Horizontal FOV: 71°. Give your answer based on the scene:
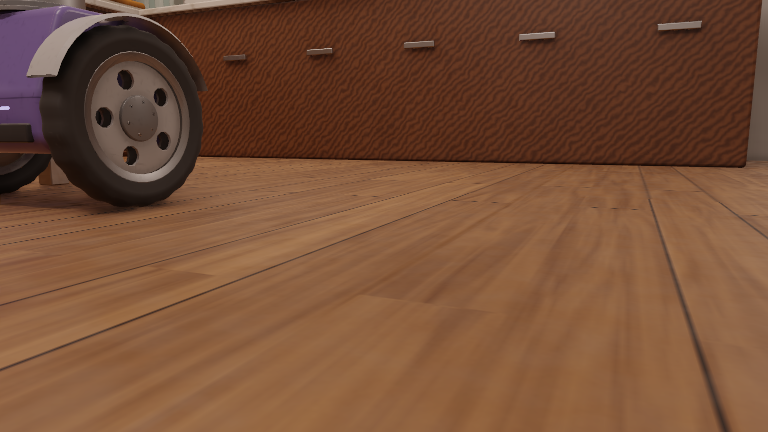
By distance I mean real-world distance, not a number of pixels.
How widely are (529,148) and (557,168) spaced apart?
1.180 feet

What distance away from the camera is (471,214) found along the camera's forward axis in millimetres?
953

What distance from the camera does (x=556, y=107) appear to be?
2.46 m

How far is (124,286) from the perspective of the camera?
506mm

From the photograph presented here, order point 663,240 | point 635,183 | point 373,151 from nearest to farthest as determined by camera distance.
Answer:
1. point 663,240
2. point 635,183
3. point 373,151

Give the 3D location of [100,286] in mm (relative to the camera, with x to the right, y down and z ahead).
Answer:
(-265, 66, 506)

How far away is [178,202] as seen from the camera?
3.694ft

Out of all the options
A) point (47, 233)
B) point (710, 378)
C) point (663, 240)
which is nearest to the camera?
point (710, 378)

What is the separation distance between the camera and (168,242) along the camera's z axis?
71.1 cm

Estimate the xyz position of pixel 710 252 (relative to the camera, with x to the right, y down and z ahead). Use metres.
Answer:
(0.390, 0.044, 0.647)

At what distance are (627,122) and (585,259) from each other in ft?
6.51

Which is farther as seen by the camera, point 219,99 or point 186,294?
point 219,99

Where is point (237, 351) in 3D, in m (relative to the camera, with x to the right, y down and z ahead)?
(-0.096, 0.089, 0.354)

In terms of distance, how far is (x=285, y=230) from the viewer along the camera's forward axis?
798 millimetres

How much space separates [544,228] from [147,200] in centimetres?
73.6

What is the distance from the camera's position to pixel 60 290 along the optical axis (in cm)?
49.3

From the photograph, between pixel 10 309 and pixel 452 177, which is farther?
pixel 452 177

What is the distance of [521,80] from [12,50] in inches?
80.44

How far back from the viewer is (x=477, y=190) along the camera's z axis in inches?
53.34

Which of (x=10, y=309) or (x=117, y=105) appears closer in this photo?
(x=10, y=309)

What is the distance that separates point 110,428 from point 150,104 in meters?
0.90

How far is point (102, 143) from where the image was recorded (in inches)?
37.80

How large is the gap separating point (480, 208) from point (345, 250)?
1.439ft
